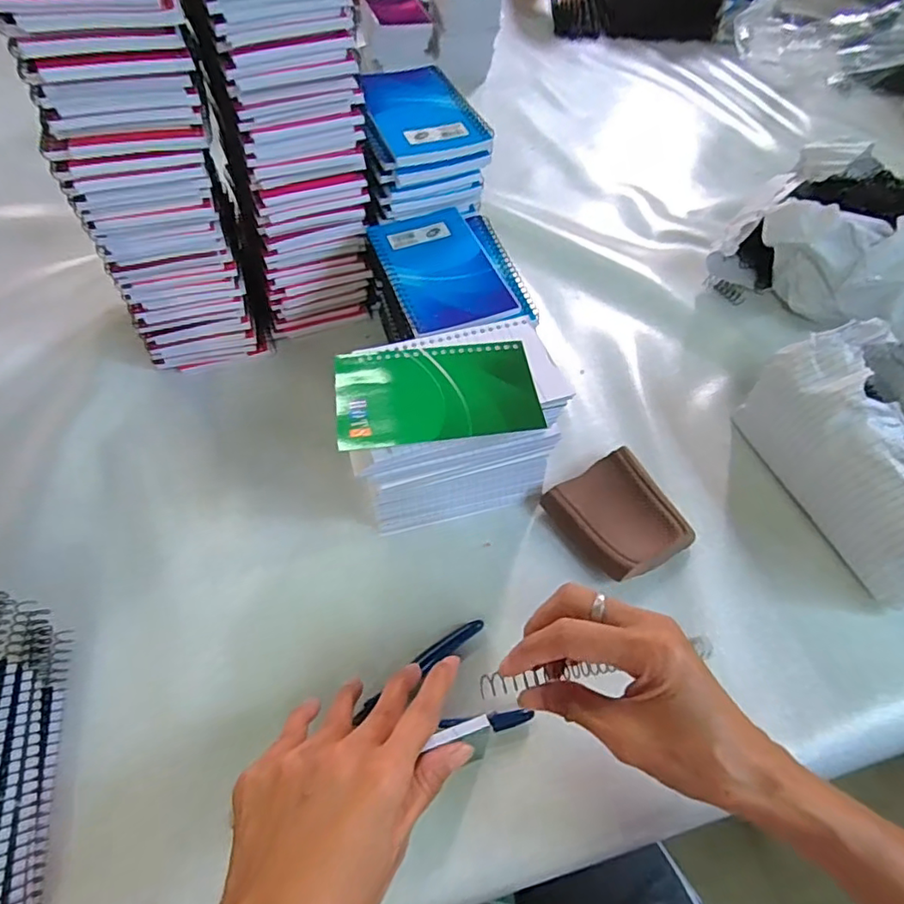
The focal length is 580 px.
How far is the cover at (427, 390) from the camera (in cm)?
38.0
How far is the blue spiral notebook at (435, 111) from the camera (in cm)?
47.2
